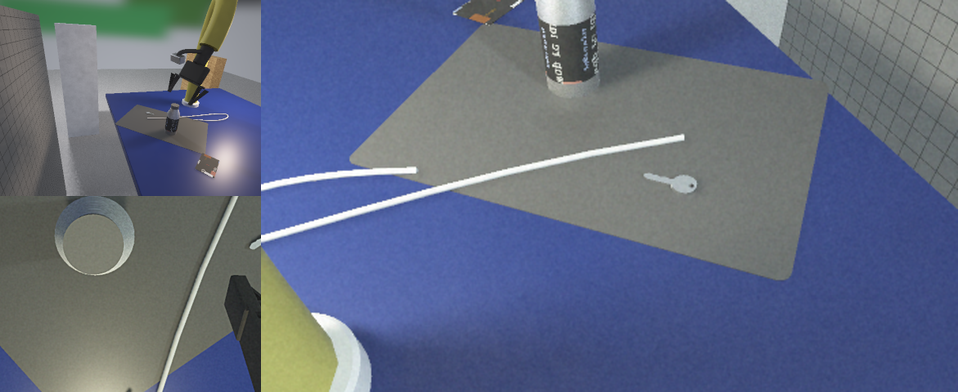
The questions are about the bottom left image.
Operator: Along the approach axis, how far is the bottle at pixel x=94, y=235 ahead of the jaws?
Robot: about 1.2 in
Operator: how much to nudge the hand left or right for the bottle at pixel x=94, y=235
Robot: left by 0.3 in
